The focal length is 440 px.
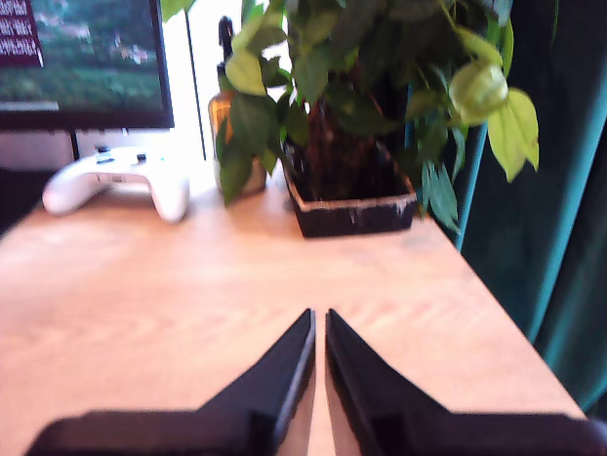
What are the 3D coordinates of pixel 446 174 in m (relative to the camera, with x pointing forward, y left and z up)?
(0.494, -0.160, 0.060)

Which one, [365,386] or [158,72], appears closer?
[365,386]

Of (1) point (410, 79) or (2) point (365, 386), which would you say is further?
(1) point (410, 79)

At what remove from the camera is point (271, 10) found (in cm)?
37.0

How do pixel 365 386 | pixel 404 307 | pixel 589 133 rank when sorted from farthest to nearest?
pixel 589 133 → pixel 404 307 → pixel 365 386

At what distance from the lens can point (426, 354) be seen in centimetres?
32.0

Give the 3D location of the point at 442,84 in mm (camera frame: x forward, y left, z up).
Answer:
(379, -119, 123)

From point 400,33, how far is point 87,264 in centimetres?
34.7

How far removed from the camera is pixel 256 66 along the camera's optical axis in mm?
382

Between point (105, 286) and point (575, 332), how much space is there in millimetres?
673

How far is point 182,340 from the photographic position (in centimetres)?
33.5

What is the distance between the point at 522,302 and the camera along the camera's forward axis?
0.696 m

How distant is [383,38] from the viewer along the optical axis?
14.75 inches

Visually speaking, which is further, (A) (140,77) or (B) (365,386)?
(A) (140,77)

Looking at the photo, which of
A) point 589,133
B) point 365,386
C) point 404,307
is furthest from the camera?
point 589,133

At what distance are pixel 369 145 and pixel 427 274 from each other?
0.545 ft

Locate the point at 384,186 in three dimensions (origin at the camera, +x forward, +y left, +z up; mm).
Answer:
(505, -93, 47)

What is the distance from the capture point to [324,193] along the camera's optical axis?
1.629 feet

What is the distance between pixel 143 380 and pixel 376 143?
343 millimetres

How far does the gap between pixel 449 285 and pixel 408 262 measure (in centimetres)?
4.6

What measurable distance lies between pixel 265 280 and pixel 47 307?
17.8 centimetres

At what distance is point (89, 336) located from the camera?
13.37 inches

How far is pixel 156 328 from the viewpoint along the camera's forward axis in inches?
13.59
